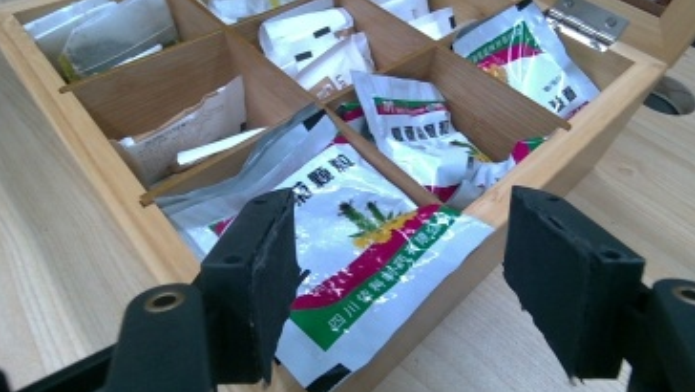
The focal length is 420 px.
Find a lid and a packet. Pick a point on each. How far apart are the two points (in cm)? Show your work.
Lid: pixel (671, 0), depth ≈ 19.2 cm
Packet: pixel (134, 27), depth ≈ 21.1 cm
Offset across the image ≈ 26.1 cm
Depth offset = 21.1 - 19.2 = 1.9 cm
Distance = sqrt(offset across the image^2 + depth offset^2) = sqrt(26.1^2 + 1.9^2) = 26.2 cm
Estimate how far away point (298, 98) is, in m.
0.17
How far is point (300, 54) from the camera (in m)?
0.20
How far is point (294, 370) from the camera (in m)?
0.10
